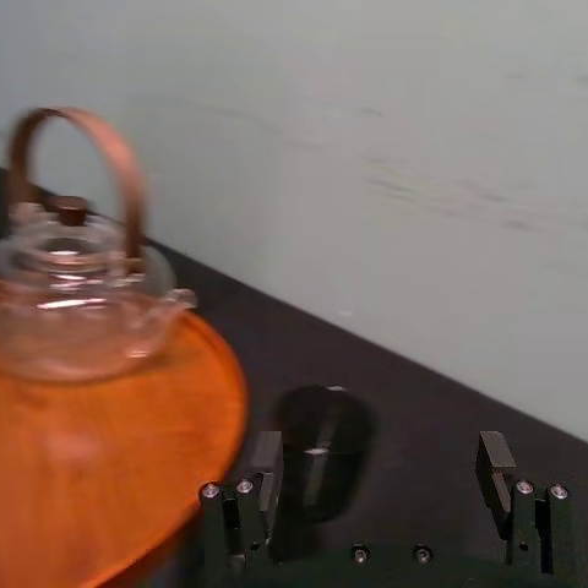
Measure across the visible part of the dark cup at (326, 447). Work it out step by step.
Real size ≈ 8.3 cm
Edges: (323, 386), (330, 519)
Size in pixels = √((330 - 323)² + (519 - 386)²) = 133 px
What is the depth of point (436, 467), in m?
0.364
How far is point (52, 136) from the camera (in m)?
0.651
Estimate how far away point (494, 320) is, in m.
0.452
